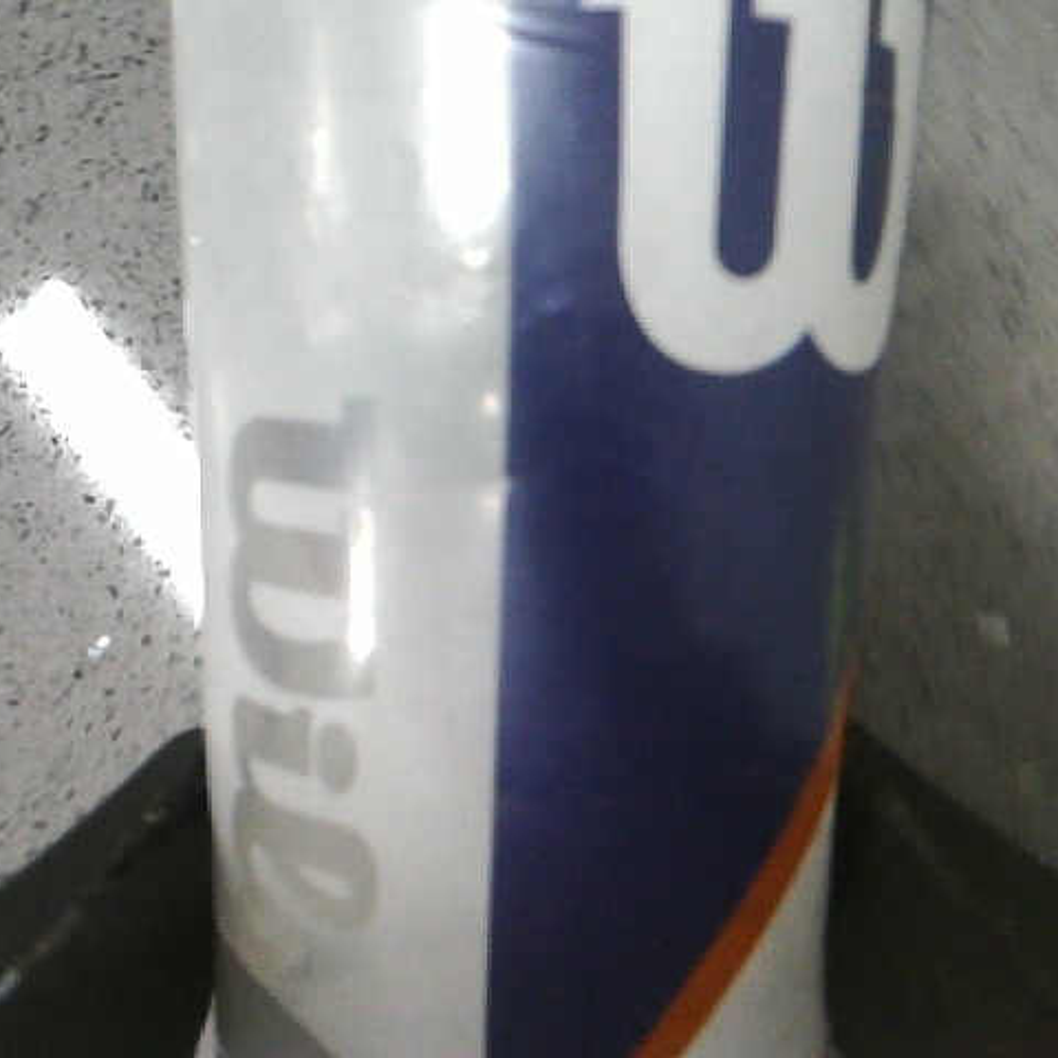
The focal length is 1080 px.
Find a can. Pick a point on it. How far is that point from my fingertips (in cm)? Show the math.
Where the fingertips would meet: at (514, 801), depth ≈ 11.7 cm
Can: at (541, 265), depth ≈ 8.8 cm
Forward = object depth - fingertip depth = 8.8 - 11.7 = -2.9 cm
Right of the fingertips ≈ 0.1 cm
Down from the fingertips ≈ -5.1 cm
Distance = sqrt(forward^2 + right^2 + down^2) = sqrt((-2.9)^2 + 0.1^2 + (-5.1)^2) = 5.9 cm
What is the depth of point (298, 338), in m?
0.094
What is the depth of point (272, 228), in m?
0.094
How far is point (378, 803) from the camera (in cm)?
9.6
